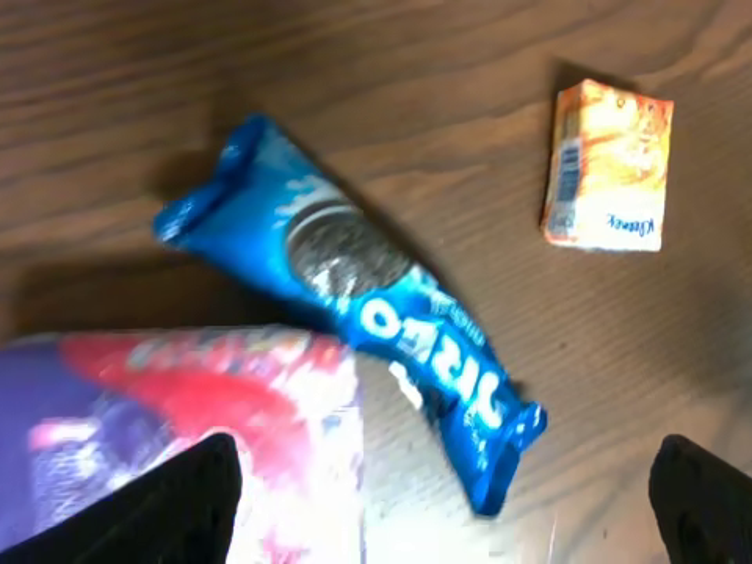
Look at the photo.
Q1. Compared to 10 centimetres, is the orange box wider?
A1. No

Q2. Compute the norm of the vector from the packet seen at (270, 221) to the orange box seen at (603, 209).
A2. 13.9 centimetres

